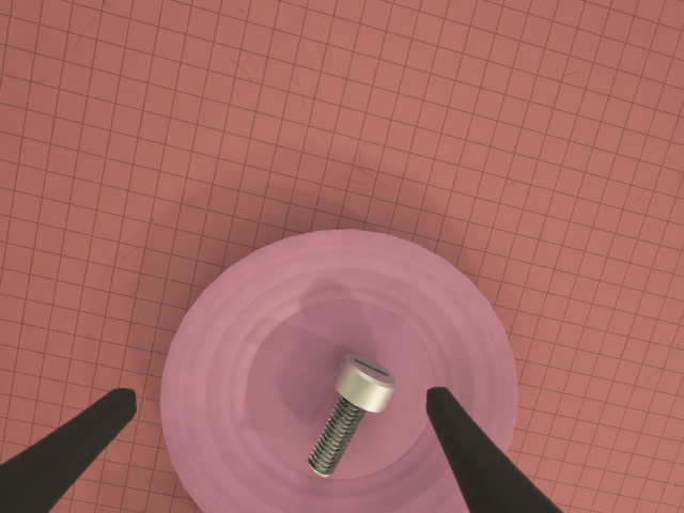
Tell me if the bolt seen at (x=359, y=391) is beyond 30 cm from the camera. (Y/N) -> N
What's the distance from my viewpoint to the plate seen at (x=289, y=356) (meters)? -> 0.215 m
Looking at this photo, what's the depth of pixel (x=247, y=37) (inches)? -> 7.8 in
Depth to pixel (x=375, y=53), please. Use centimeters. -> 20.1 cm
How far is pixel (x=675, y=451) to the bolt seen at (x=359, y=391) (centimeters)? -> 20.9 cm
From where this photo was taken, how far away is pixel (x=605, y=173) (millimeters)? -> 215 mm
